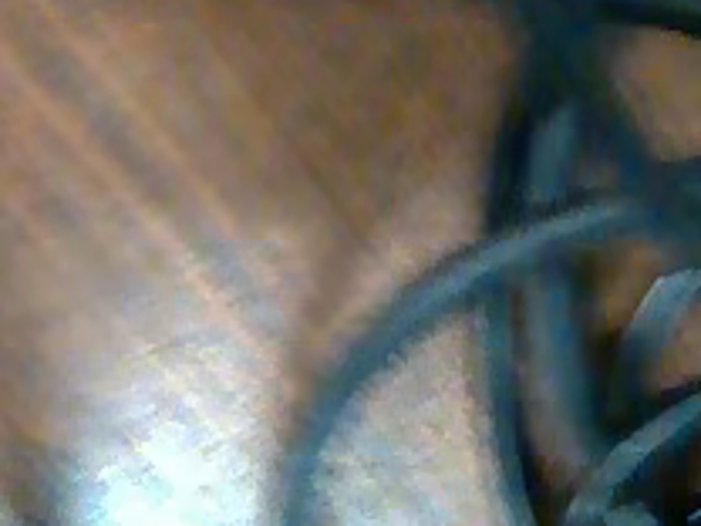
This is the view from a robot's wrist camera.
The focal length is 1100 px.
### i need the depth for pixel (x=48, y=345)
A) 179 millimeters
B) 92 millimeters
B

### Compute the depth of pixel (x=598, y=5) in camera coordinates.
A) 84 millimeters
B) 184 millimeters
A

### Not the pixel distance, the real one: how far is pixel (x=524, y=217) from pixel (x=642, y=244) (mm)?
12 millimeters

### what depth is pixel (x=433, y=365) at
A) 138 millimeters
B) 99 millimeters
C) 50 millimeters
D) 70 millimeters
B

### How far is pixel (x=598, y=5) from pixel (x=139, y=254)?
A) 16 millimeters
B) 26 millimeters
C) 42 millimeters
C

